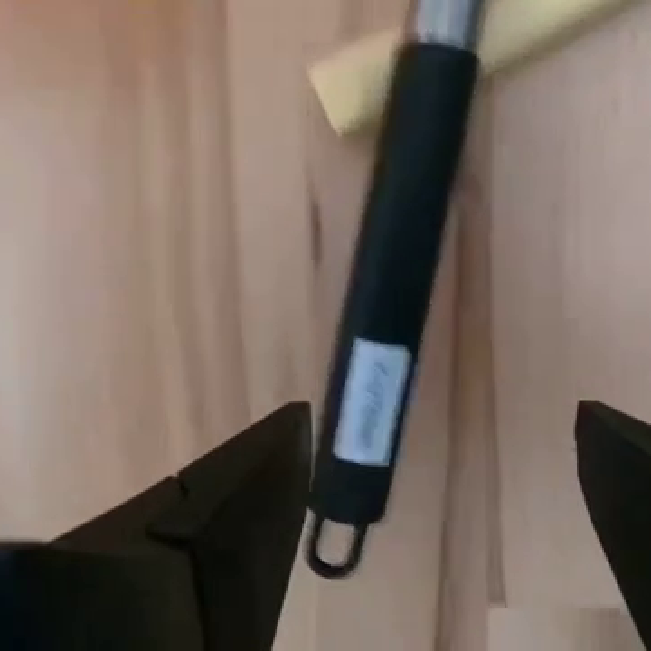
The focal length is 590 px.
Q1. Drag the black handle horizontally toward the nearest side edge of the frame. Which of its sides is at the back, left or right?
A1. left

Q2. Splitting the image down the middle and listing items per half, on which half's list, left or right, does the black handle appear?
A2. right

